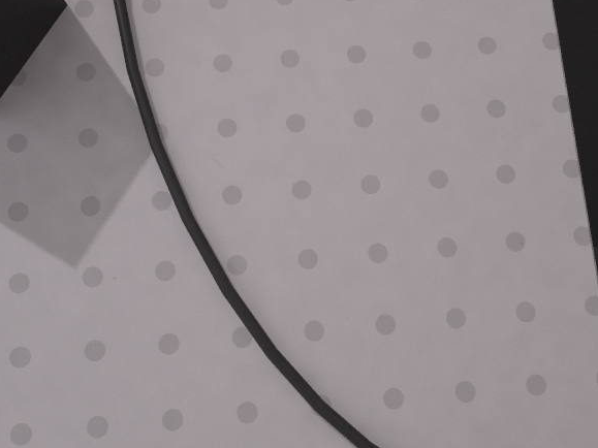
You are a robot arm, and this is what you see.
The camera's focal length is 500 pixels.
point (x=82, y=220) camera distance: 21.2 cm
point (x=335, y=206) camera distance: 21.7 cm
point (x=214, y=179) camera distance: 21.7 cm
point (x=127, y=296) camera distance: 20.9 cm
